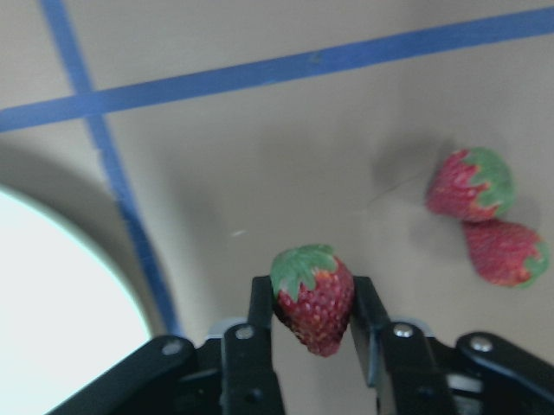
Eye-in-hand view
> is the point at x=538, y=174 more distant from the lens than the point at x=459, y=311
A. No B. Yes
A
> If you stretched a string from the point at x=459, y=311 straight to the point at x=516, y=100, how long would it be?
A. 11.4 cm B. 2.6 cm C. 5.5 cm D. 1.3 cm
A
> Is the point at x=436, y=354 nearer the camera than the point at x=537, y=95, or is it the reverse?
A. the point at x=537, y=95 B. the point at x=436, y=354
B
